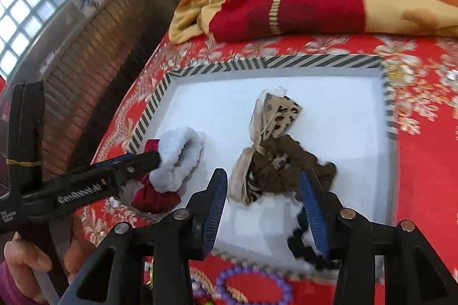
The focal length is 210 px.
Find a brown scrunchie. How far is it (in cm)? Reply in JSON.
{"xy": [276, 172], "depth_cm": 18.8}
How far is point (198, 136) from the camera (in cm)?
26.8
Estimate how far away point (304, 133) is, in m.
0.220
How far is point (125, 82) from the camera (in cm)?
52.1
